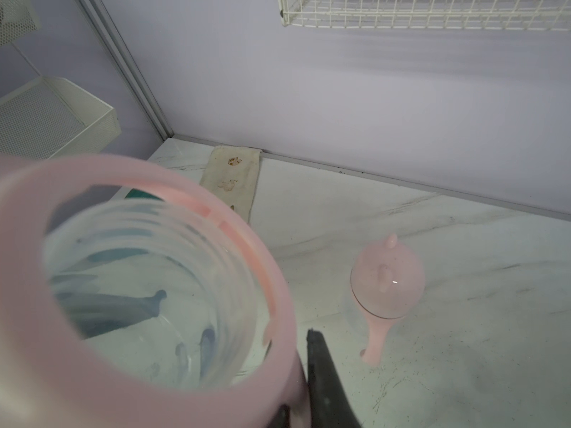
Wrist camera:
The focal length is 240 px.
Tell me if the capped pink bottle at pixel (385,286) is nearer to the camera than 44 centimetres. yes
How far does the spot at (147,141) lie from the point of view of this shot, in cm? 67.7 centimetres
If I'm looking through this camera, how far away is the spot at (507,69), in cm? 31.1 centimetres
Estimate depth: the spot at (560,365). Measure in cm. 29.7 centimetres
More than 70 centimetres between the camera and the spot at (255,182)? no
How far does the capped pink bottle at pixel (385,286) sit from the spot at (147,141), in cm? 70.8 centimetres
